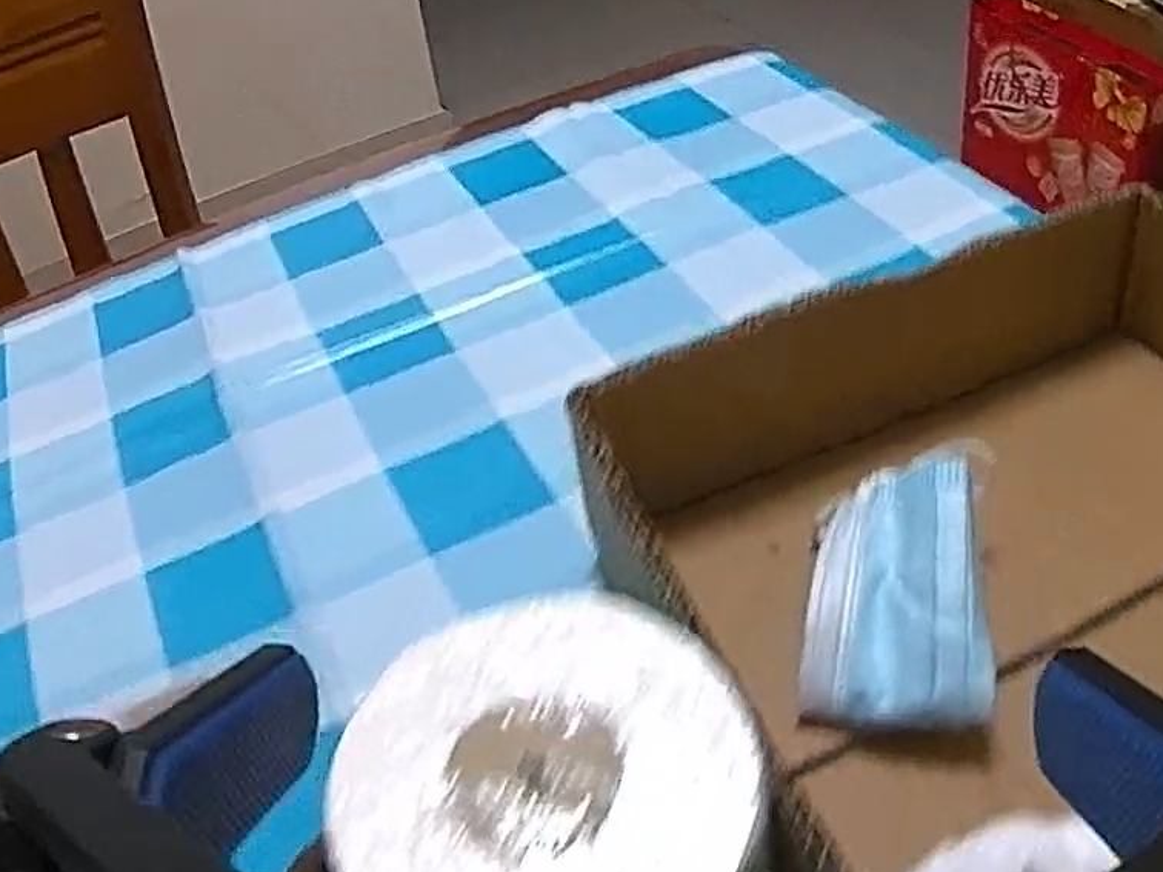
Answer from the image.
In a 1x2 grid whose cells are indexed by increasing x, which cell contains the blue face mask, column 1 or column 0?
column 1
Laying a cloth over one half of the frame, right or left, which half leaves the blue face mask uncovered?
left
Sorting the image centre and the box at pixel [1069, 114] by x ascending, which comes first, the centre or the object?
the centre
